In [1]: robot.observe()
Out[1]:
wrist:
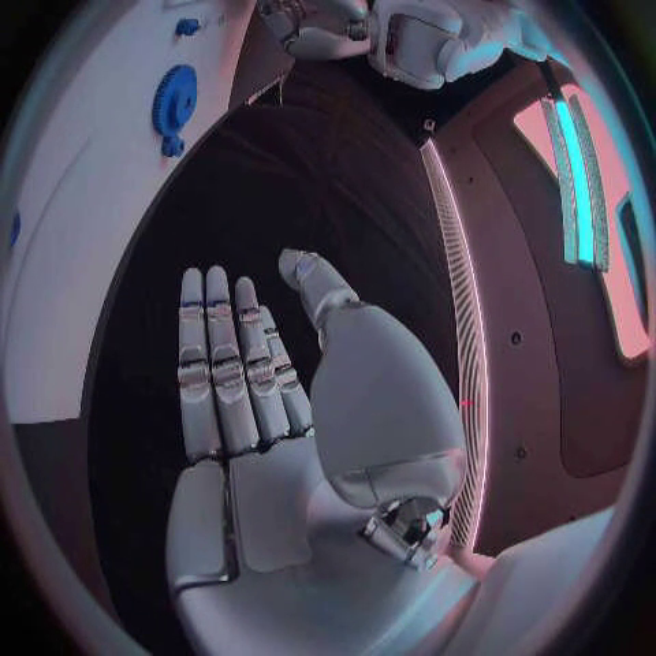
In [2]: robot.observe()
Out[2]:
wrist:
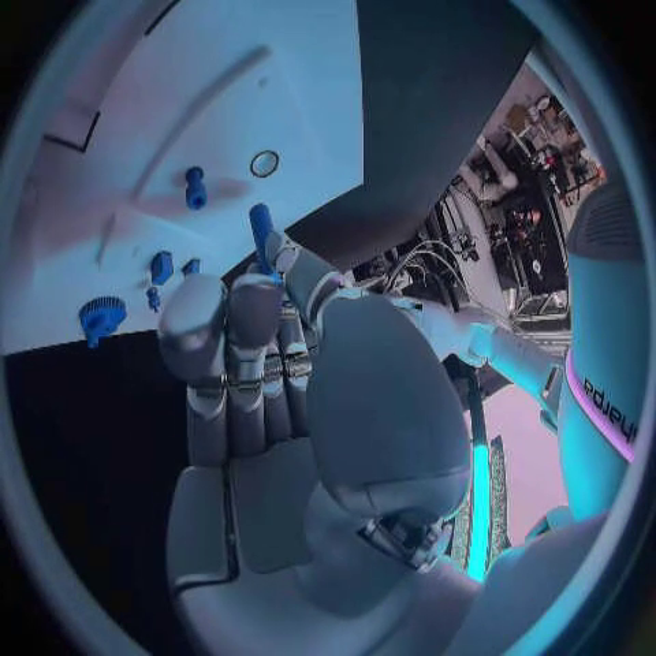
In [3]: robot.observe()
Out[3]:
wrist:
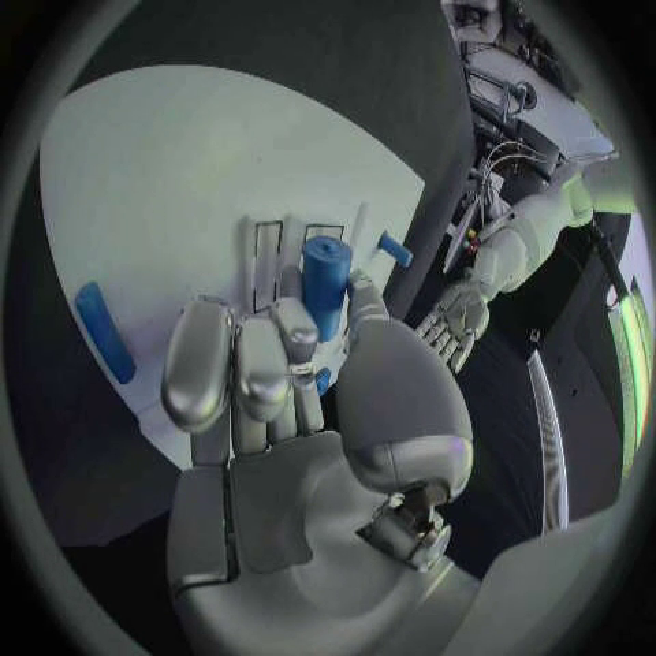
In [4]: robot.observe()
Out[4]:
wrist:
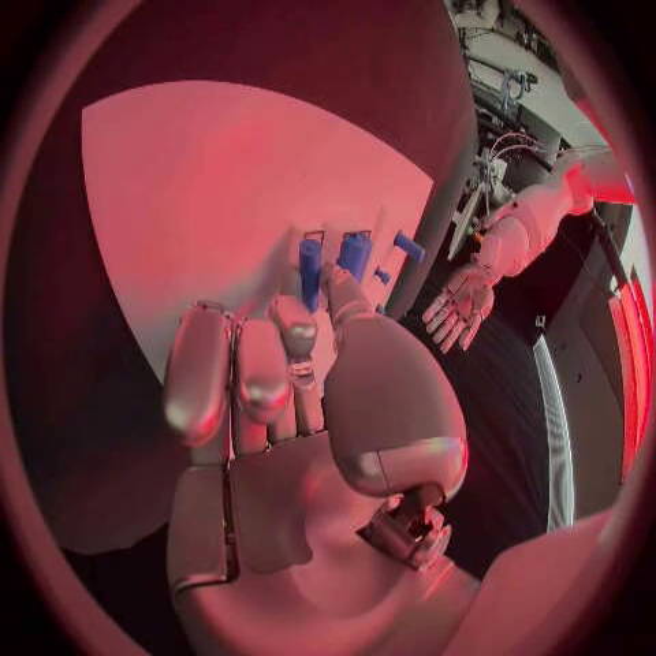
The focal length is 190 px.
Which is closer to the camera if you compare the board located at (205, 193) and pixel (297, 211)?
That's the board located at (205, 193).
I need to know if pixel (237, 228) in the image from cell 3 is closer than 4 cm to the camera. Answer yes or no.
no
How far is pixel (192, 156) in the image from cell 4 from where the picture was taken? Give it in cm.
Looks like 6 cm.
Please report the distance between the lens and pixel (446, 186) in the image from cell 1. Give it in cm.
183 cm.
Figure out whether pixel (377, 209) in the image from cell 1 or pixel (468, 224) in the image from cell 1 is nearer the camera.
Closer: pixel (377, 209) in the image from cell 1
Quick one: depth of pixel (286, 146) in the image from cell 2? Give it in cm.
That's 11 cm.
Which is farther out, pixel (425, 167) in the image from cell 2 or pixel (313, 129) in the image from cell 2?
Farther: pixel (425, 167) in the image from cell 2
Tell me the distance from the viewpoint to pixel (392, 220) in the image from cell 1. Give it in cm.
About 111 cm.
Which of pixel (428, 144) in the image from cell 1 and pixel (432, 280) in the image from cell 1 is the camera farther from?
Pixel (428, 144) in the image from cell 1.
